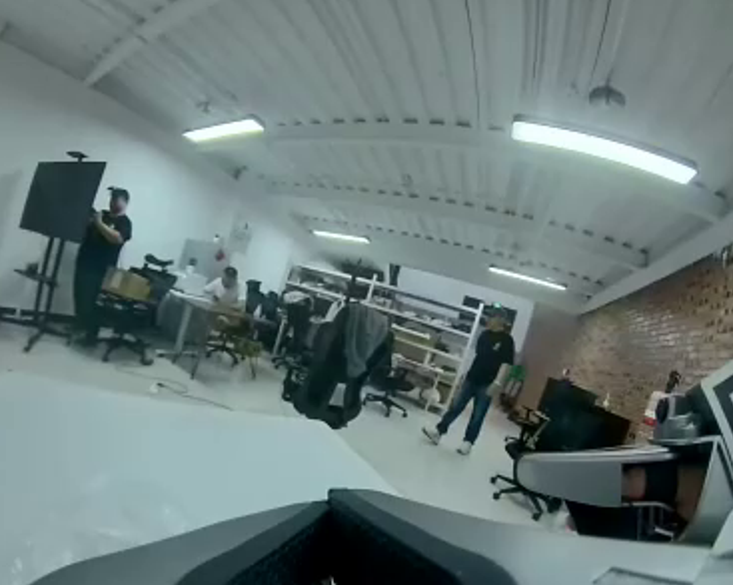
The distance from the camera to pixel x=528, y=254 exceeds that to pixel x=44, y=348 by 2.48 metres.
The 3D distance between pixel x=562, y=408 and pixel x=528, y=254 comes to 2.31 metres.
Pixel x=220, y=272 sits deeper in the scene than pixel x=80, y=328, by 1.59 metres.
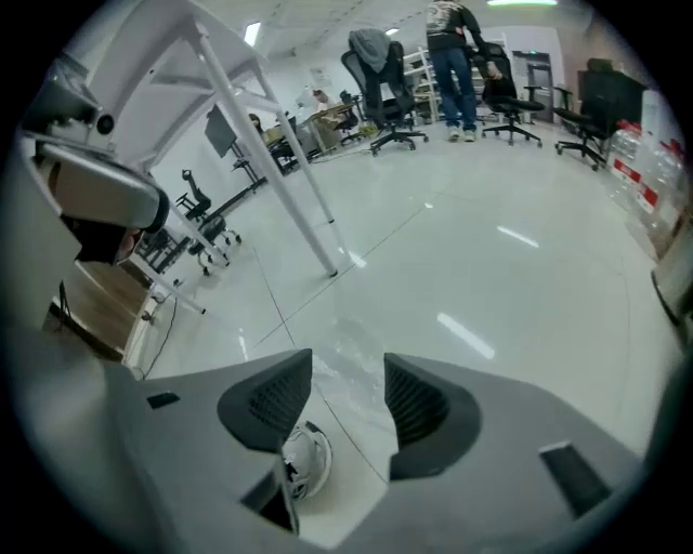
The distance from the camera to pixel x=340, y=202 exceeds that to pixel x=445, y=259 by 0.43 metres.
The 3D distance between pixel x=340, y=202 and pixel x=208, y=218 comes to 2.82 metres.
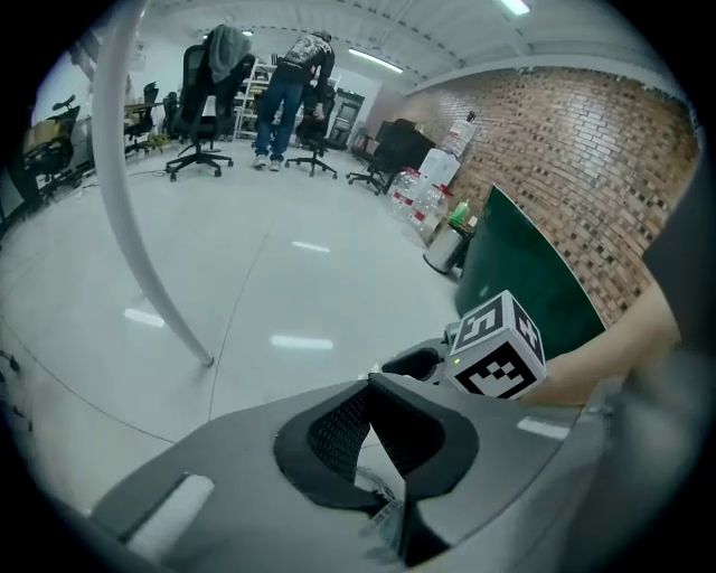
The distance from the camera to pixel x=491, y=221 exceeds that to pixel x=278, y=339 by 0.19 metres.
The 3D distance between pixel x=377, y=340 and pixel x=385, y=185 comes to 2.28 metres.
